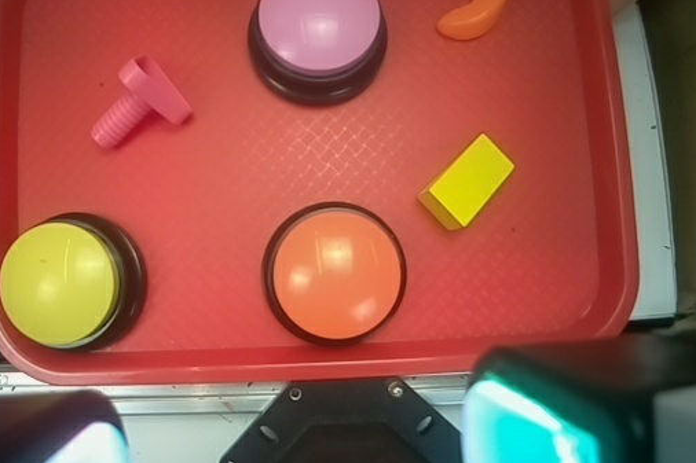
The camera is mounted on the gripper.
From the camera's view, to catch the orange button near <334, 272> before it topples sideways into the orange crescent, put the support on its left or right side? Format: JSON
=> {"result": "right"}
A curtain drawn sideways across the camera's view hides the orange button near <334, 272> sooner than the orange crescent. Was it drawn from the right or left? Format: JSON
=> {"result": "left"}
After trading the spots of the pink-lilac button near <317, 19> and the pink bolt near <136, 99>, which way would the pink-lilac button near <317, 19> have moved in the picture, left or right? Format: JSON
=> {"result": "left"}
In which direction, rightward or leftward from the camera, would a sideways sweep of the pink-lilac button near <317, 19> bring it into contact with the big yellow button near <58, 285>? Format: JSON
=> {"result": "leftward"}
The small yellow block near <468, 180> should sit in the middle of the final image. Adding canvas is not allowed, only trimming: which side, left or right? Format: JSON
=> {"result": "left"}
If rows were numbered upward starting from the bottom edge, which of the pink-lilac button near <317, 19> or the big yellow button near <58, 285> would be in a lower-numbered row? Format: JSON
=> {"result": "the big yellow button"}
